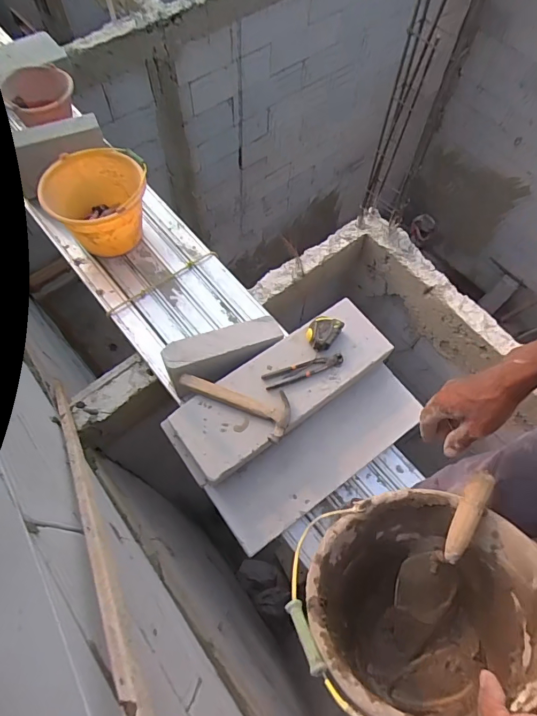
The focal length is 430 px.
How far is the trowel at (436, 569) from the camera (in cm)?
59.3
